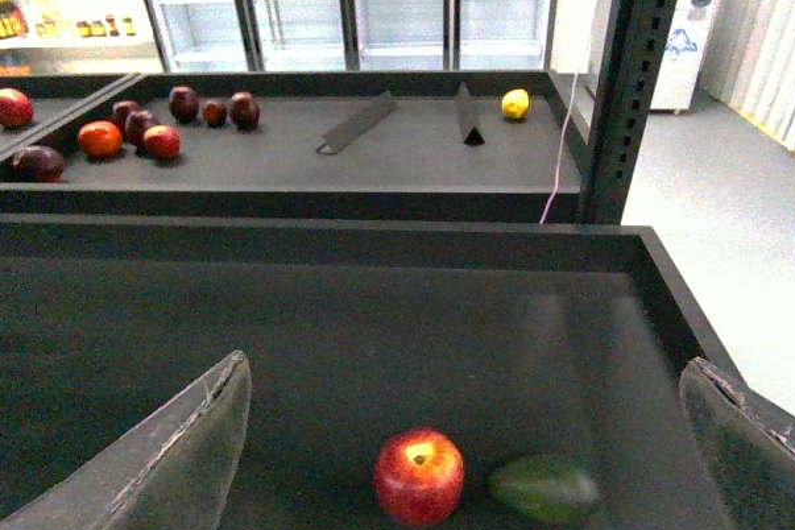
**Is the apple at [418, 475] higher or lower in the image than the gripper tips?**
Lower.

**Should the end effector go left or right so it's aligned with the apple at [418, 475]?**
Left.

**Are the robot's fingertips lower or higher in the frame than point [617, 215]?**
Lower.

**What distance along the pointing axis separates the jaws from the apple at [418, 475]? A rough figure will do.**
Approx. 0.22 m.

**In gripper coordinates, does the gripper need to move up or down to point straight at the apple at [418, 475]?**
Down.

